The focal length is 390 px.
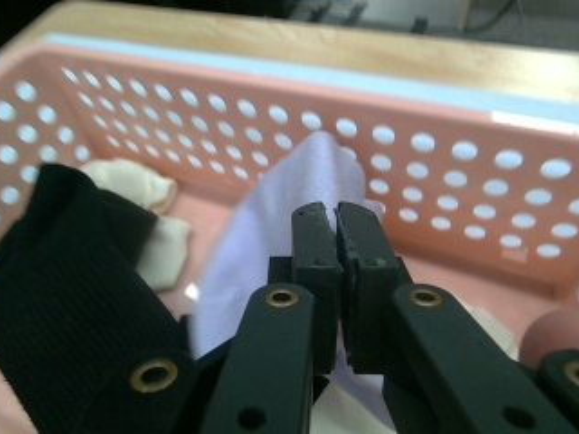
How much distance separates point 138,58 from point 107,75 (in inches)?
0.87

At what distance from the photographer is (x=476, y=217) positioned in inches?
6.41

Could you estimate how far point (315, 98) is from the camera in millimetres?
150

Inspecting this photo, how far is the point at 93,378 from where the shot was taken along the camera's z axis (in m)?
0.157

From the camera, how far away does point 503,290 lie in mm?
176

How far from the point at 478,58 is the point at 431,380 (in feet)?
0.991

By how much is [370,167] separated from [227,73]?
0.071 metres

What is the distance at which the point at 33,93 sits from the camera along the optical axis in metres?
0.204

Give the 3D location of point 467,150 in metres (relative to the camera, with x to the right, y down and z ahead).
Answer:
(0.064, -0.024, 0.139)

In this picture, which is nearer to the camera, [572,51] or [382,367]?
[382,367]

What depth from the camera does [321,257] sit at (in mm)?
83

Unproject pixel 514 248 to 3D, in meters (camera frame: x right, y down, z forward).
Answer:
(0.098, 0.014, 0.168)

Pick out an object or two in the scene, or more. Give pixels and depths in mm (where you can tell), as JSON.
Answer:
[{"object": "cream sock", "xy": [165, 252], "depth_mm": 203}, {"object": "pink basket", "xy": [476, 172], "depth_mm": 144}, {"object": "lavender sock", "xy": [279, 225]}]

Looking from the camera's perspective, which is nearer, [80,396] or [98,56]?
[80,396]

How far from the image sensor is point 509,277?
179mm

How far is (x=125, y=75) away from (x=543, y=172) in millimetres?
180

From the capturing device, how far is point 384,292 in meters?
0.077

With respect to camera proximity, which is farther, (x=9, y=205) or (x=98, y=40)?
(x=98, y=40)
